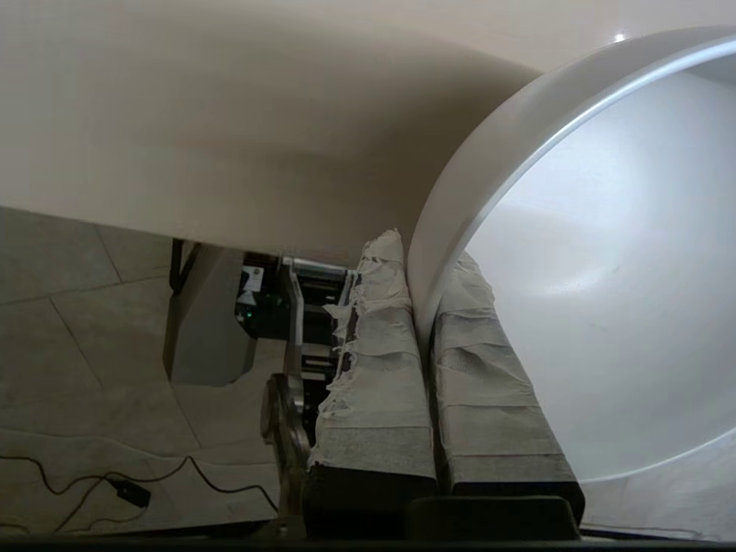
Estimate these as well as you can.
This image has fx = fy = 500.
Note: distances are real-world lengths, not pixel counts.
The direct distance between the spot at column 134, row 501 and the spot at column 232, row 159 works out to 185cm.
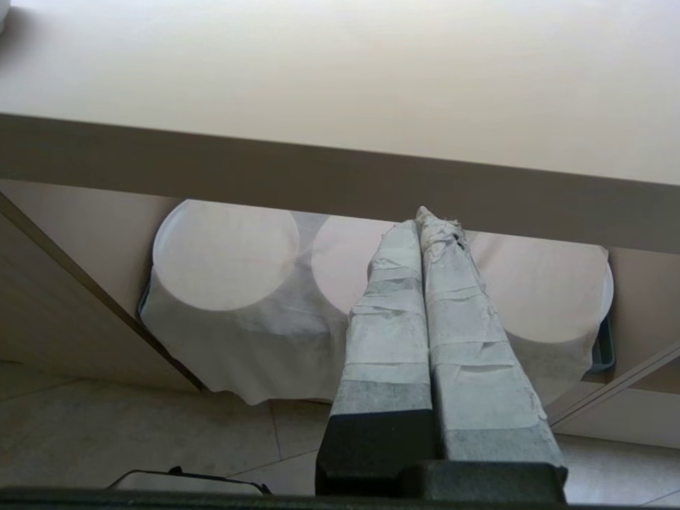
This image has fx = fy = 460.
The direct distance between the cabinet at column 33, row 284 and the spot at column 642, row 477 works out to 129cm.
